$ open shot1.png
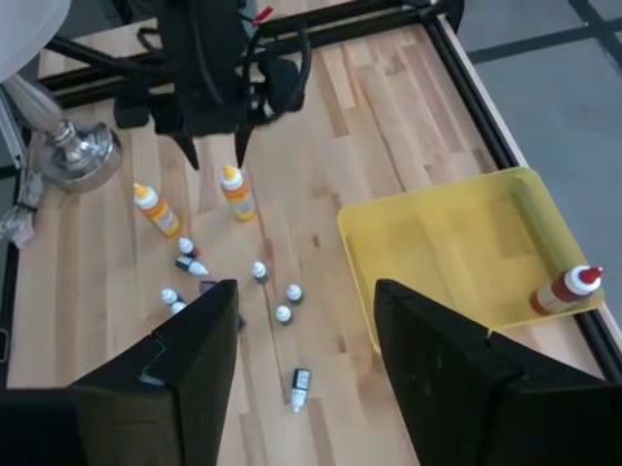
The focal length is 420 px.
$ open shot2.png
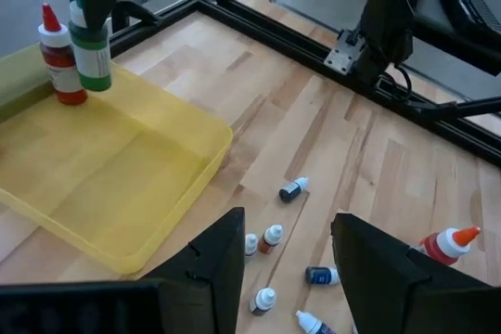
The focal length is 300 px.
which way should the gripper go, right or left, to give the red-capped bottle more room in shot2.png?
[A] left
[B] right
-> [B] right
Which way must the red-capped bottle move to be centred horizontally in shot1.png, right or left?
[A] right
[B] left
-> [B] left
